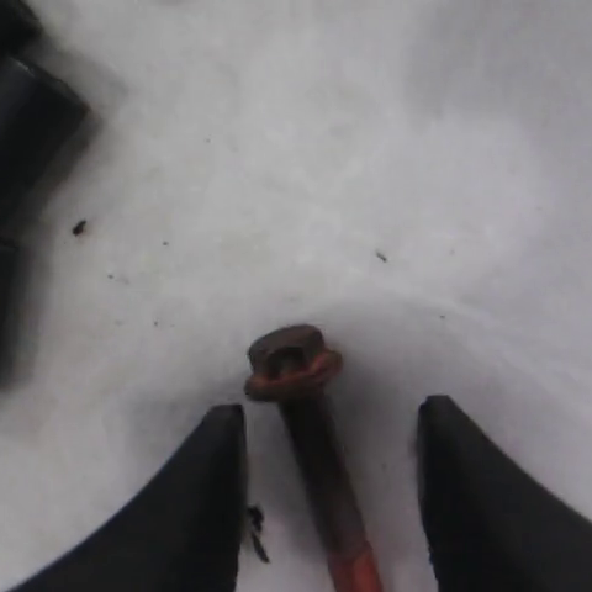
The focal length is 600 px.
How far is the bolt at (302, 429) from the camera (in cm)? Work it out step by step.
Actual size ~ 4.9 cm
Opposite edges: (285, 329), (323, 545)
Apparent size = sqrt((323 - 285)**2 + (545 - 329)**2) = 219 px
Distance = focal length * actual size / apparent size = 600 * 4.9 / 219 = 13.4 cm
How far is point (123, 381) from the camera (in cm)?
13.2
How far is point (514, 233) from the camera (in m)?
0.129
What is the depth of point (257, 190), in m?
0.128
